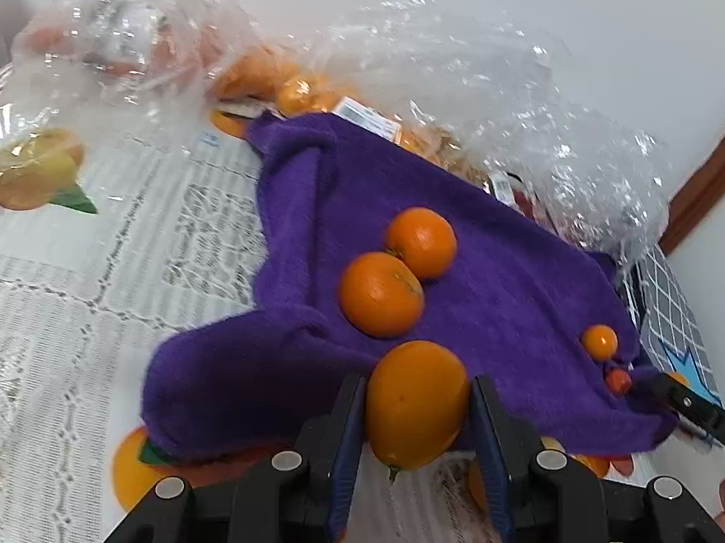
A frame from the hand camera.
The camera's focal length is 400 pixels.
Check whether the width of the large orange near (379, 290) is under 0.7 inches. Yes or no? no
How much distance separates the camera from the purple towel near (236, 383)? 0.110 meters
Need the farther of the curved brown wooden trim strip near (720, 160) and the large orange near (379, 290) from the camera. the curved brown wooden trim strip
